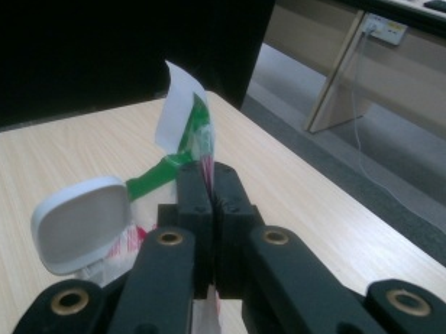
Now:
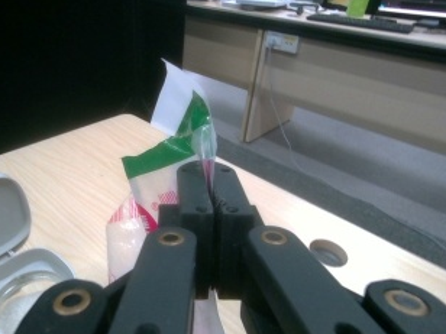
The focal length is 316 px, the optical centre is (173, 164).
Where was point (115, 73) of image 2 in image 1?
[192, 36]
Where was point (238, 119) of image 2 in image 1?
[307, 105]
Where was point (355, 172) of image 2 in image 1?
[427, 190]
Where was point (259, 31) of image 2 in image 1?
[360, 12]
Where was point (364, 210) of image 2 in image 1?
[429, 234]
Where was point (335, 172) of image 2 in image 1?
[403, 185]
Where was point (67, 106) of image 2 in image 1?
[138, 65]
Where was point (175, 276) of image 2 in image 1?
on the gripper
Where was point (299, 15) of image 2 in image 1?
out of view
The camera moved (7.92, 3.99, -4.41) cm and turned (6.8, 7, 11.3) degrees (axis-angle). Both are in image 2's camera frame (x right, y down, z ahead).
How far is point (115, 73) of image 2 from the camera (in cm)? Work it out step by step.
Match in image 1: (192, 36)
Lens distortion: small
Without the rotation = (192, 36) rotated by (-6.8, -7, -11.3) degrees = (133, 80)
Disparity in x = 133 − 115 = 18 px
Pixels from centre = 133 − 173 = -40 px
Depth = (focal length × move right − pixels from centre × move ahead) / disparity = (316 × 7.92 − (-40) × (-4.41)) / 18 = (2502.72 − 176.4) / 18 = 2326.32 / 18 = 129.2 cm
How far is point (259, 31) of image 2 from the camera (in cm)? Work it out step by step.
Match in image 1: (360, 12)
Lens distortion: small
Without the rotation = (360, 12) rotated by (-6.8, -7, -11.3) degrees = (278, 36)
Disparity in x = 278 − 259 = 19 px
Pixels from centre = 278 − 173 = 105 px
Depth = (focal length × move right − pixels from centre × move ahead) / disparity = (316 × 7.92 − 105 × (-4.41)) / 19 = (2502.72 − (-463.05)) / 19 = 2965.77 / 19 = 156.1 cm
